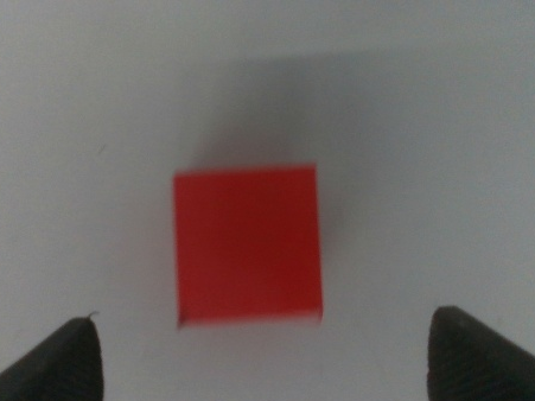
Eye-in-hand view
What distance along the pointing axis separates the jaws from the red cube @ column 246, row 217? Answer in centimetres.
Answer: About 6 centimetres, forward only.
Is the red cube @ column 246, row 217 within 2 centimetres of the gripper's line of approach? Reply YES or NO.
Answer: YES.
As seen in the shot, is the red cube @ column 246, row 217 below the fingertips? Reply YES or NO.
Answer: NO.
